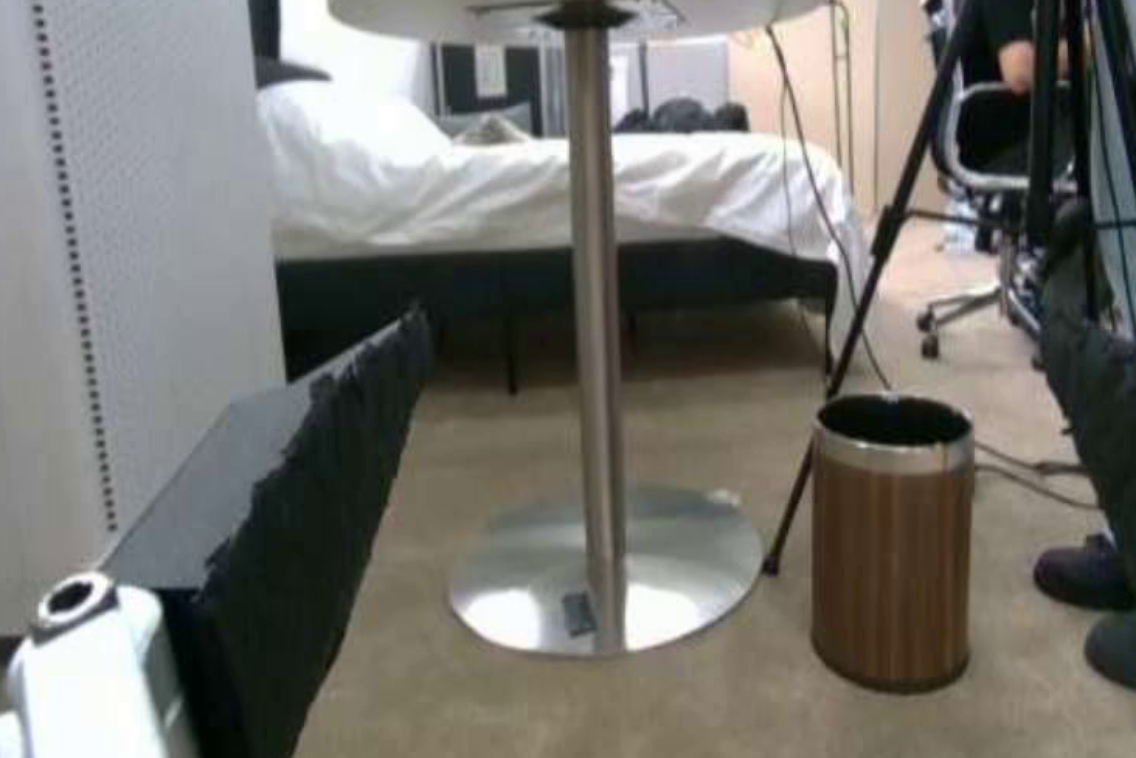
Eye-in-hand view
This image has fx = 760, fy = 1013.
Q1. Tell me the width of the small bag-lined trash bin in the real world. I need it in cm. No need to be exact. Leave out the unit.
A1. 19

